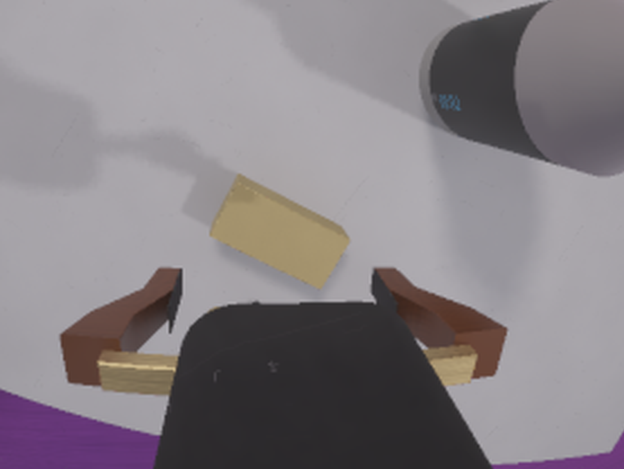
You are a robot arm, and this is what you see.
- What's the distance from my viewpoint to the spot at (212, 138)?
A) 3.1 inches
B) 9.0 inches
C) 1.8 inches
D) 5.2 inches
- B
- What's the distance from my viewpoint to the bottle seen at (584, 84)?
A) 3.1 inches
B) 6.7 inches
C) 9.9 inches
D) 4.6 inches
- D
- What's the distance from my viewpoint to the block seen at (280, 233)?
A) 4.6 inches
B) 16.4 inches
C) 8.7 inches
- C
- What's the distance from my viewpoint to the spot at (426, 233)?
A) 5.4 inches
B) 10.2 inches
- B
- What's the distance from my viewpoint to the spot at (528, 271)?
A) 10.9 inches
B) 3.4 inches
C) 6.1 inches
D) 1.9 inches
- A
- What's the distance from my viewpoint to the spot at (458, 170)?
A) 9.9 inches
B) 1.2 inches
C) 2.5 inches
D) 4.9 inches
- A
